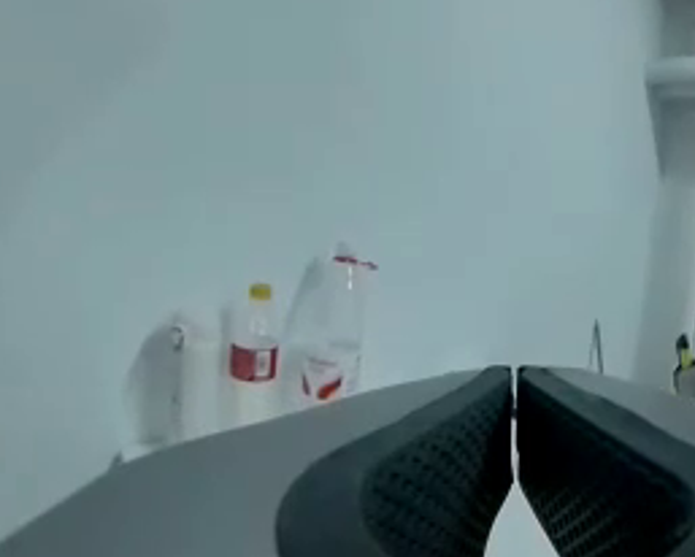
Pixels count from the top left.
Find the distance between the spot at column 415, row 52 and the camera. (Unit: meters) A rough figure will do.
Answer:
0.70 meters
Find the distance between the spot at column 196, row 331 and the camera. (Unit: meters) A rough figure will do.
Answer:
0.55 meters
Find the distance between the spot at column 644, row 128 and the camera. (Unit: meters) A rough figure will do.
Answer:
1.53 meters
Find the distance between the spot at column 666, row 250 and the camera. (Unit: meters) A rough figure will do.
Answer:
1.82 meters
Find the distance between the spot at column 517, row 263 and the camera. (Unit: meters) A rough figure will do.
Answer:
1.06 meters
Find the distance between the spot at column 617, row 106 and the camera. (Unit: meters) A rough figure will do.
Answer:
1.29 meters
